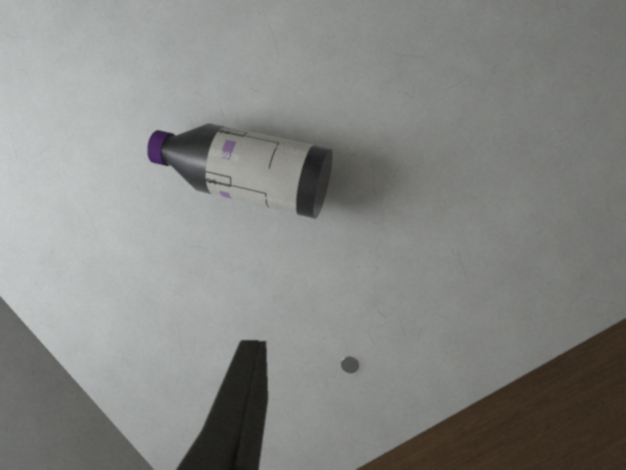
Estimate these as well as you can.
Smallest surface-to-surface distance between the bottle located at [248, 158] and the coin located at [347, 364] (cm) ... 14.9
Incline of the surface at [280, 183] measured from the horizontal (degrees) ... 4
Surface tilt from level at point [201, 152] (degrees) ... 16
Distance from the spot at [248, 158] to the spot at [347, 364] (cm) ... 22.6
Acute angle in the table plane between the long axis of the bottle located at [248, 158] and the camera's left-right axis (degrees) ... 11
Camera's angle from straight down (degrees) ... 18
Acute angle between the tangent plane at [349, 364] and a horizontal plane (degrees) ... 0
